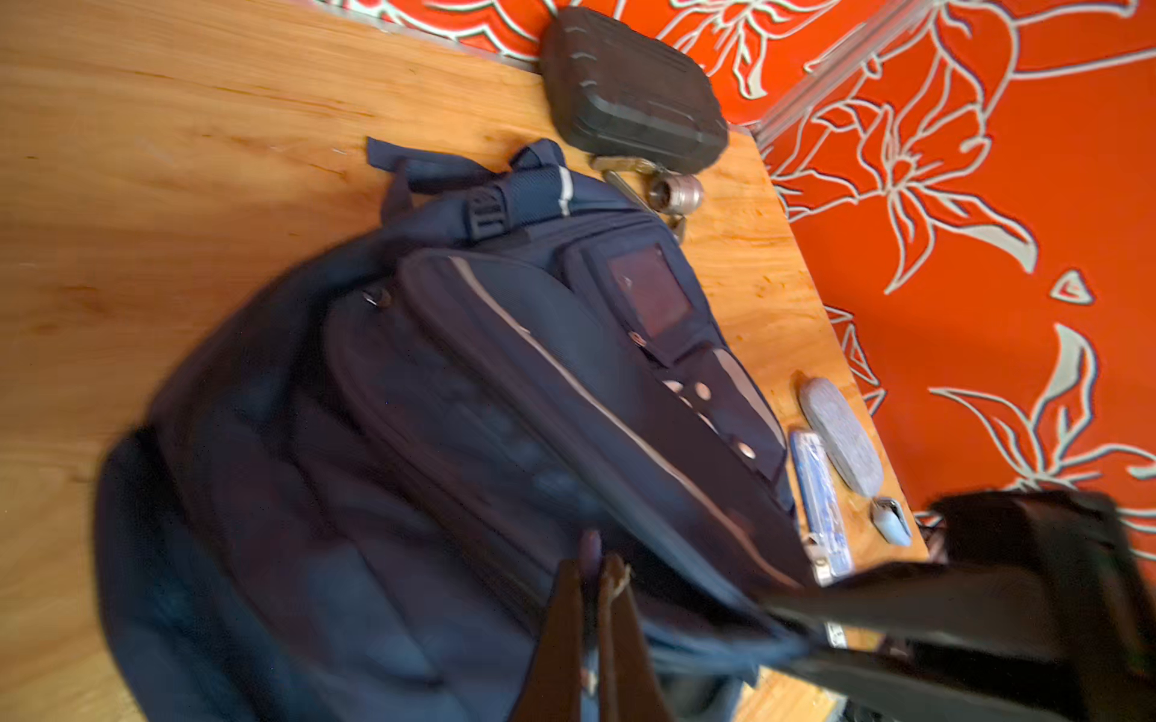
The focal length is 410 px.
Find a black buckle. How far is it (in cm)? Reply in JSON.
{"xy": [483, 201], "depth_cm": 30.6}
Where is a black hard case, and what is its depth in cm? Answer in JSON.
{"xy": [628, 91], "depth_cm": 44.0}
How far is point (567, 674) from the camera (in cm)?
6.3
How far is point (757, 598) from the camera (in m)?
0.136
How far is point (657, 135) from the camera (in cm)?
47.2
